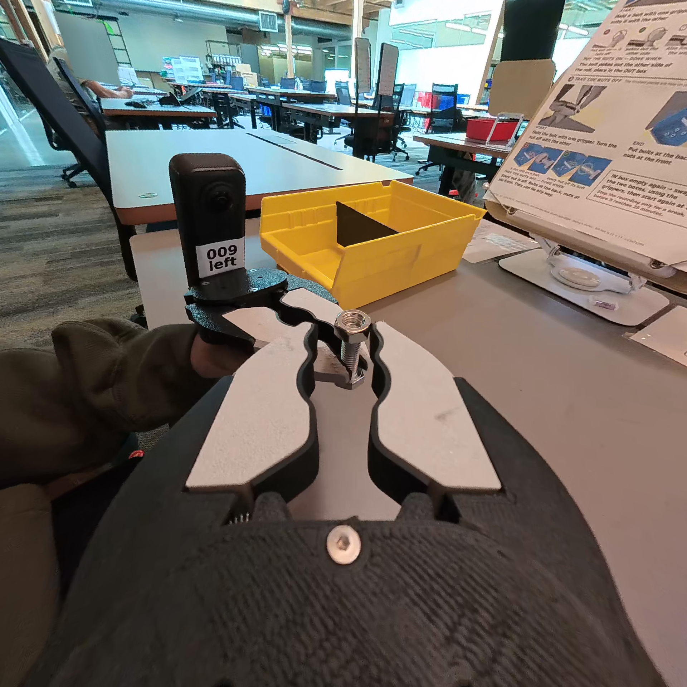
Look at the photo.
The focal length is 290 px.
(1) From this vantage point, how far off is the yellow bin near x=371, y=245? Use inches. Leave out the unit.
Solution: 13.4
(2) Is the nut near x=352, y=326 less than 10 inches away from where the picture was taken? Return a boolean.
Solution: True
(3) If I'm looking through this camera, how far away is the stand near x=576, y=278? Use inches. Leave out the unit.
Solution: 19.4
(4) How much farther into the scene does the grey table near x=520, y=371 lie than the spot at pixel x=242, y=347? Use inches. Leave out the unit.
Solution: 6.5
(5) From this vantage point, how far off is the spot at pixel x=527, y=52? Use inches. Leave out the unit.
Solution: 56.7
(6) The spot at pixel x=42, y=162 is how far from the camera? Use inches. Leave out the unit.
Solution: 146.9
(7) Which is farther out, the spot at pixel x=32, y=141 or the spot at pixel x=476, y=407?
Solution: spot at pixel x=32, y=141
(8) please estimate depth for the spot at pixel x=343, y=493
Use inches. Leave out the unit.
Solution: 8.8
